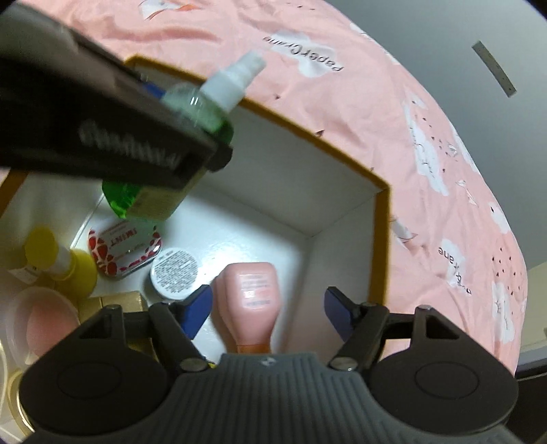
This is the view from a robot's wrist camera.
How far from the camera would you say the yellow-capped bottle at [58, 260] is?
11.0 cm
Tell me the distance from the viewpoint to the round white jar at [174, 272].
17.8 cm
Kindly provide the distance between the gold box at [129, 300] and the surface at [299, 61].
47.5 cm
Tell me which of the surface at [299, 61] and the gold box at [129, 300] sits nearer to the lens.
The gold box at [129, 300]
